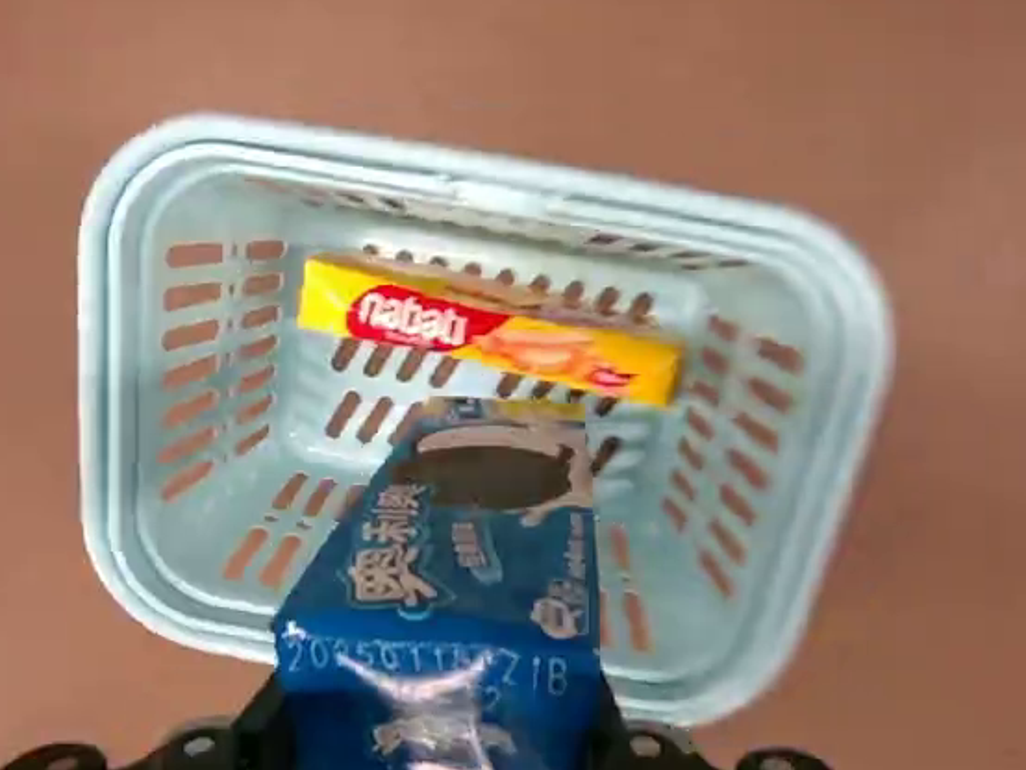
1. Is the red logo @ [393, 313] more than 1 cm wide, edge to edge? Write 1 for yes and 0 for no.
1
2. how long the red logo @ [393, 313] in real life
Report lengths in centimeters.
7.3
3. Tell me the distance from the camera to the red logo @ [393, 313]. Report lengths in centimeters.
36.4
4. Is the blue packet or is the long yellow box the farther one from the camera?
long yellow box
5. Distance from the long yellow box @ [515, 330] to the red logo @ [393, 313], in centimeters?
6.2
